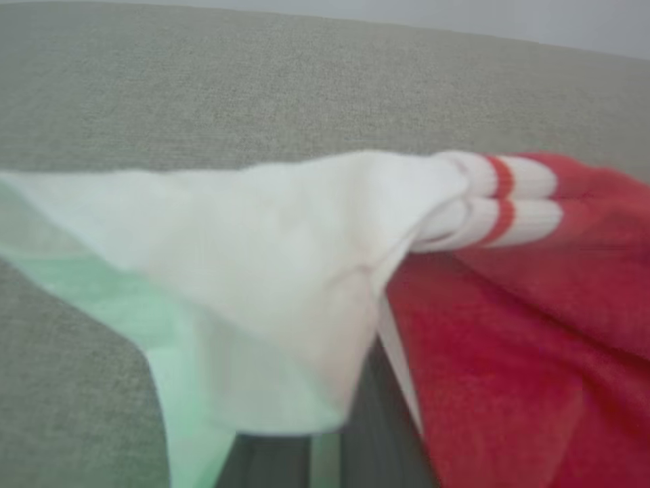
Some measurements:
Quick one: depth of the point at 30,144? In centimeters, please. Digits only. 14.6
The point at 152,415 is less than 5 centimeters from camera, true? No
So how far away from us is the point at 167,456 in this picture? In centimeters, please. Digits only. 8.7
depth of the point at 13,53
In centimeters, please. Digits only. 19.5
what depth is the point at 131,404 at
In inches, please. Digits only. 3.6
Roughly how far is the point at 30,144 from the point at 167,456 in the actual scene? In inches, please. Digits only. 6.0
